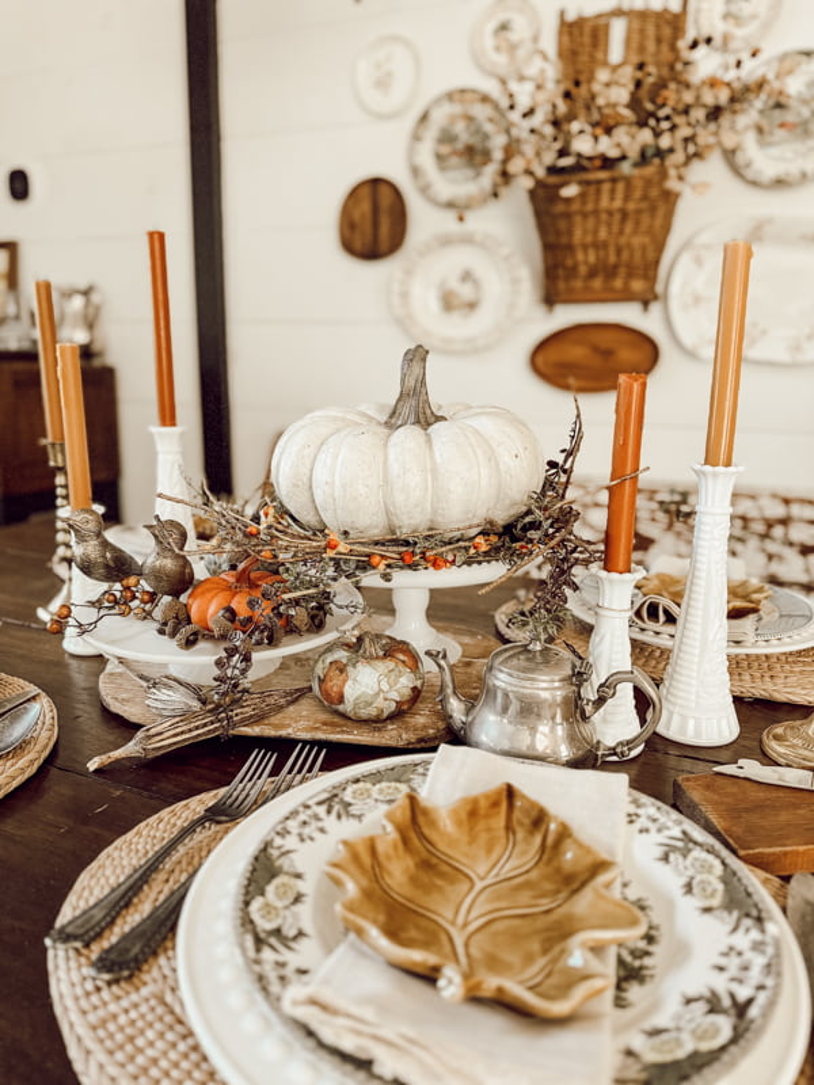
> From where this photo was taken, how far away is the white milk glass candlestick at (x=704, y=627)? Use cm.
approx. 88.3 cm
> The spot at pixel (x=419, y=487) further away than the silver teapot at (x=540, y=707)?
yes
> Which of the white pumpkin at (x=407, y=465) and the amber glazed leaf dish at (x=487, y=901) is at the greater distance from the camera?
the white pumpkin
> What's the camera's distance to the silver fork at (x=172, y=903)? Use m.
approx. 0.659 m
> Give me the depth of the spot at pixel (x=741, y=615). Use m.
approx. 1.062 m
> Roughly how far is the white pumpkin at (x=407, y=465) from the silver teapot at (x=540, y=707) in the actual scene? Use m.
approx. 0.256 m
